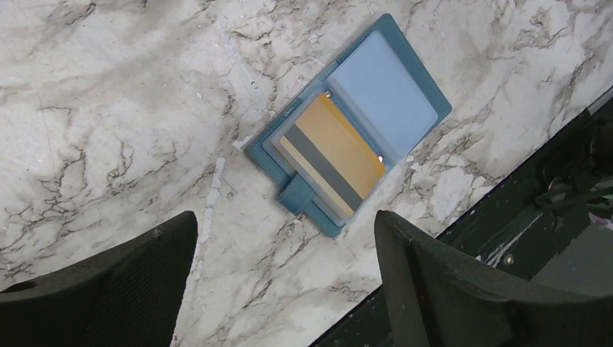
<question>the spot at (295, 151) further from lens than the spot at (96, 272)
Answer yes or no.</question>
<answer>yes</answer>
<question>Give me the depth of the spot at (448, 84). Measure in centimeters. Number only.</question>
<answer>34.0</answer>
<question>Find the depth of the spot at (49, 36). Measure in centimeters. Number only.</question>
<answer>21.6</answer>
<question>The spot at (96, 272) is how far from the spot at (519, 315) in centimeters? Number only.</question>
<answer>8.4</answer>
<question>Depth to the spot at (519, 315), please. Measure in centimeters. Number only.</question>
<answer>5.4</answer>
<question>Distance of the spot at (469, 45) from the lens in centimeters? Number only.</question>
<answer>34.6</answer>
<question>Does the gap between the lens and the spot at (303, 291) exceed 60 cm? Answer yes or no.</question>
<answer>no</answer>
